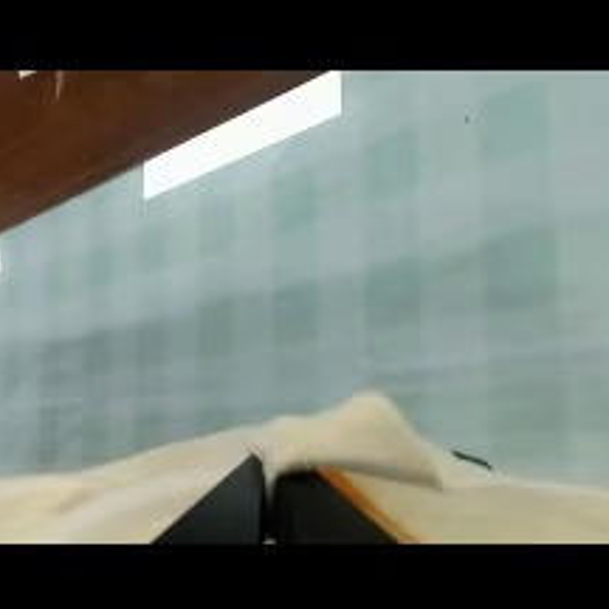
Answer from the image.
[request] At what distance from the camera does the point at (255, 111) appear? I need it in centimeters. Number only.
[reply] 49.8
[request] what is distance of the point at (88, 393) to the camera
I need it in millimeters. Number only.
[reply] 589
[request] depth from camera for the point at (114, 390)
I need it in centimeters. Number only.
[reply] 56.5
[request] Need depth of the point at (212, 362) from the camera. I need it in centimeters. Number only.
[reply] 49.2
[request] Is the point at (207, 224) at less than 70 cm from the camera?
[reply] Yes
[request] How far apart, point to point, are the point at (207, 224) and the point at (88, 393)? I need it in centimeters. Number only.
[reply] 20.5
